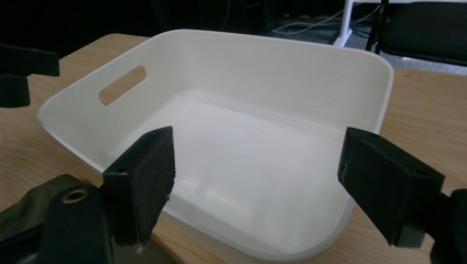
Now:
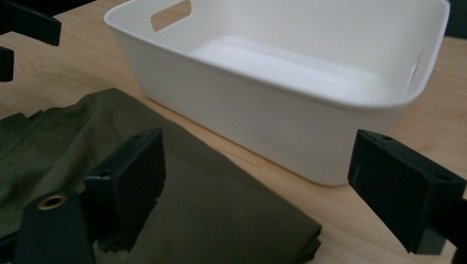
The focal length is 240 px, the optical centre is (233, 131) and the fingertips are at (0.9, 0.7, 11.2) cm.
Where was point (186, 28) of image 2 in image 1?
[142, 92]
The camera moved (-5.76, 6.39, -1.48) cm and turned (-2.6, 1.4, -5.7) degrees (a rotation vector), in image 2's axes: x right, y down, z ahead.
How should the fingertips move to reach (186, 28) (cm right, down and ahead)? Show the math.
Same point in image 1: (142, 92)
Lens distortion: small
With the camera's turn undone = (142, 92) rotated by (2.6, -1.4, 5.7) degrees = (139, 71)
Shift in x = 139 − 186 = -47 px
Pixels from centre = 139 − 233 = -94 px
Depth = (focal length × move right − pixels from centre × move ahead) / shift = (240 × (-5.76) − (-94) × (-1.48)) / (-47) = (-1382.4 − 139.12) / (-47) = -1521.52 / (-47) = 32.4 cm
Right of the camera ≈ -6.3 cm
Down from the camera ≈ -14.1 cm
From the fingertips = (right, down, depth) − fingertips = (-6.3, -14.1, 32.4) − (0.9, 0.7, 11.2) = (-7.2, -14.8, 21.2) cm
Is that point where the fingertips would close? no
